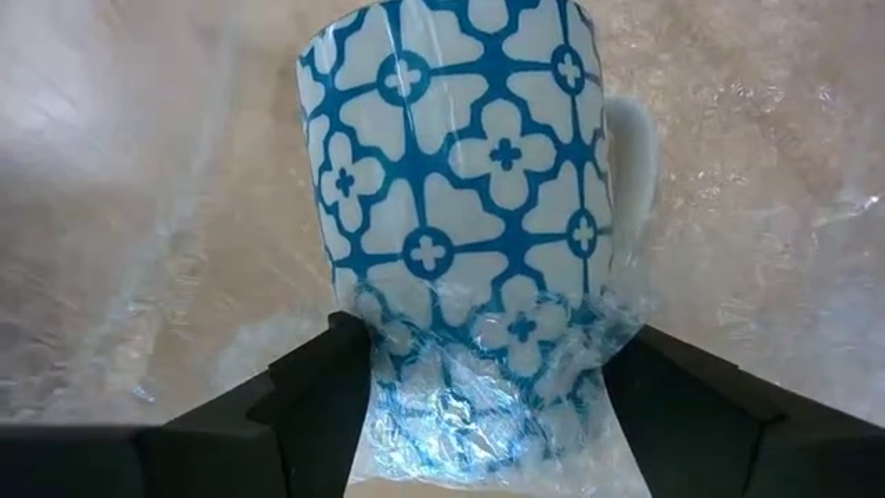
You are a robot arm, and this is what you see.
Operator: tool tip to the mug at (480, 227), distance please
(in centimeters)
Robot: About 3.4 cm.
